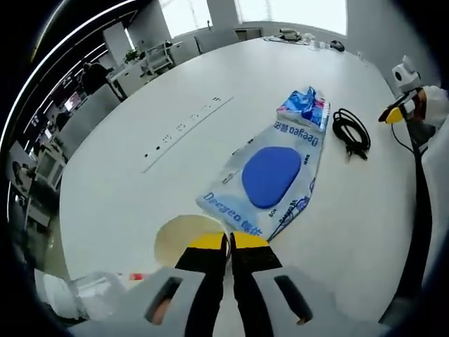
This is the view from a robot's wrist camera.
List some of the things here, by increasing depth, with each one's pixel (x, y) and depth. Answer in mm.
blue plastic lid: [269, 173], 209 mm
white plastic bag: [300, 123], 236 mm
coiled black cable: [343, 119], 250 mm
blue snack packet: [306, 108], 260 mm
office chair: [158, 57], 2093 mm

